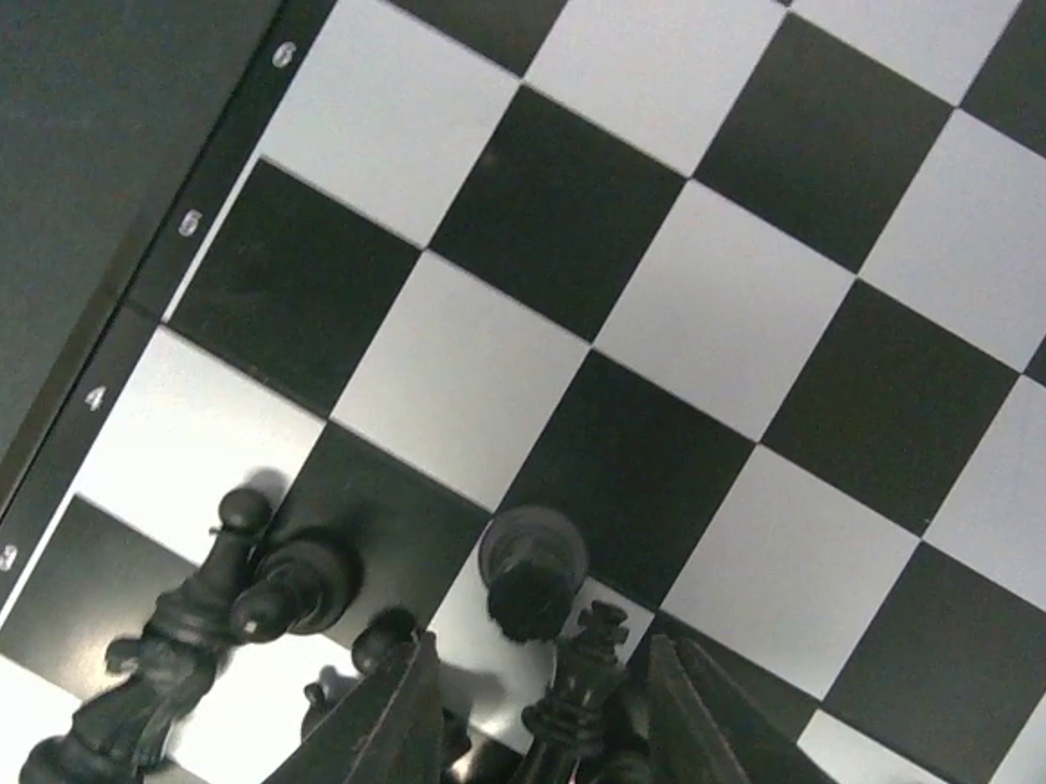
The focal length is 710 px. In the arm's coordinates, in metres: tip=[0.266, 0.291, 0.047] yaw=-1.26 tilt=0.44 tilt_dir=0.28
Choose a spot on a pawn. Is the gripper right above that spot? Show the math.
Pawn: pixel (305, 586)
Where the gripper would land: (543, 647)
Gap right in the image ≈ -0.036 m
Gap up in the image ≈ 0.009 m
Image right, in the arm's axes = (cos(yaw), sin(yaw)) = (cos(-1.26), sin(-1.26)) = (0.306, -0.952)
Image up, in the arm's axes = (-sin(yaw), cos(yaw)) = (0.952, 0.306)
Move = gap right · image right + gap up · image up = -0.036 · (0.306, -0.952) + 0.009 · (0.952, 0.306) = (-0.002, 0.037) m
New position = tip + move = (0.266, 0.291) + (-0.002, 0.037) = (0.264, 0.328) m
Distance to move = √((-0.002)² + 0.037²) = 0.037 m
Lined up (within 0.02 m)? 0.037 ≥ 0.02, so no
